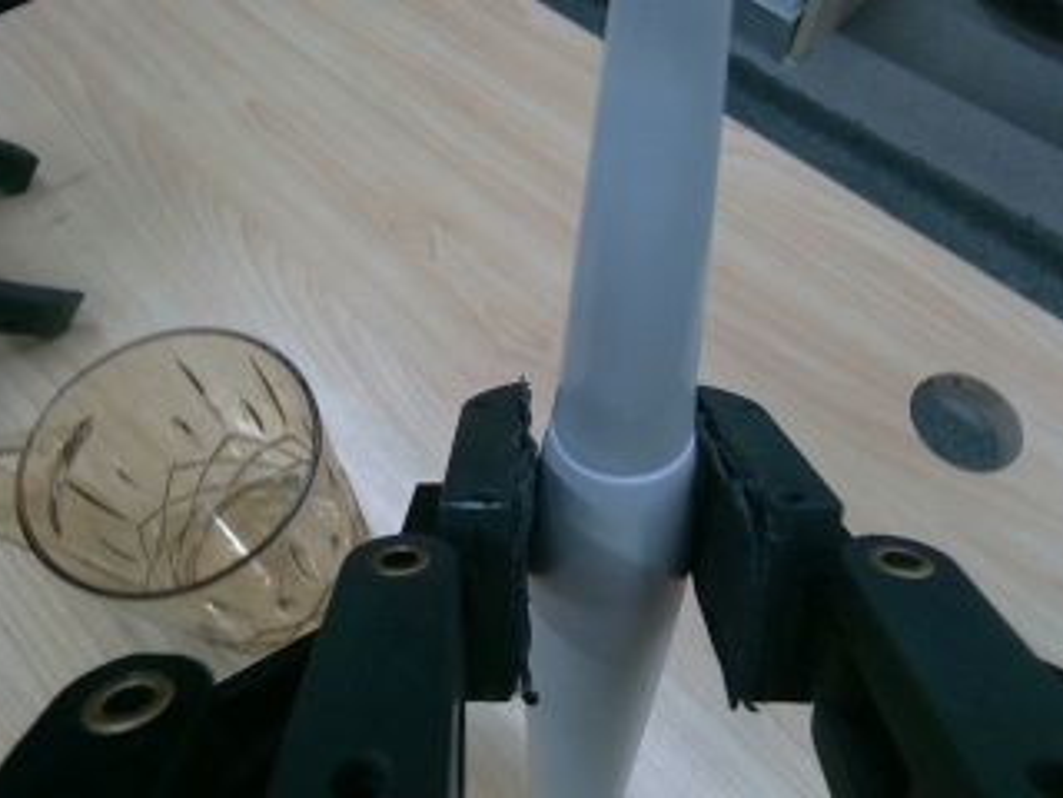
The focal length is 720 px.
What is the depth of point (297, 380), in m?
0.198
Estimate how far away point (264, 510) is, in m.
0.277
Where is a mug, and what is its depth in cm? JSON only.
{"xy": [171, 483], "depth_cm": 24.7}
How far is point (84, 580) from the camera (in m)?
0.176
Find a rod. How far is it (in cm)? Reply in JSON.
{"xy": [646, 247], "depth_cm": 7.6}
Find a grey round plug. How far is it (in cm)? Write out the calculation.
Location: (968, 423)
Edge pixels: (911, 422), (1018, 422)
Size in the image = 1018 - 911 = 107 px
Real size: about 4.9 cm
Distance = focal length * real size / size in the image = 720 * 4.9 / 107 = 33.0 cm
